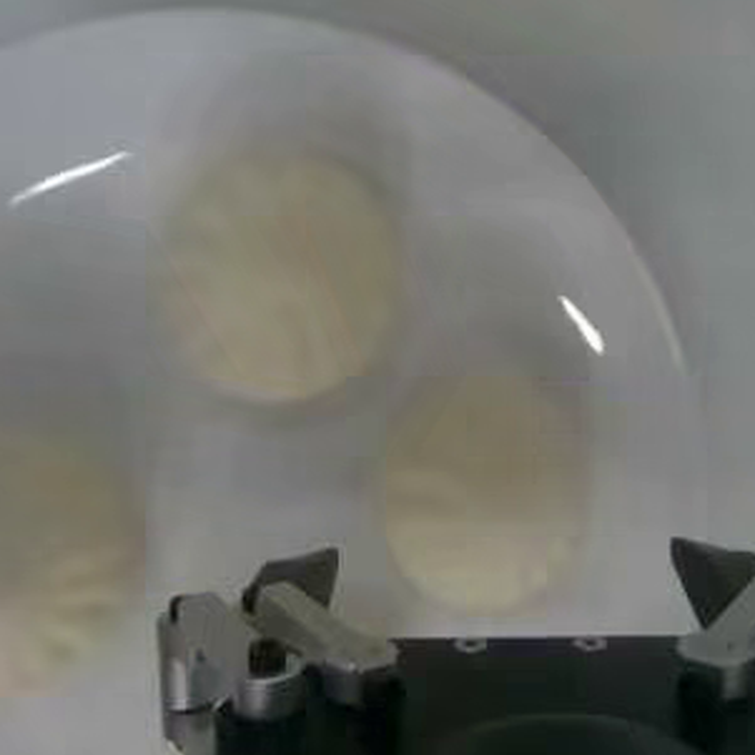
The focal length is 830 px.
how far away is the baozi from the camera in this shot

11.8 inches

Tell me how wide the baozi is.

3.0 inches

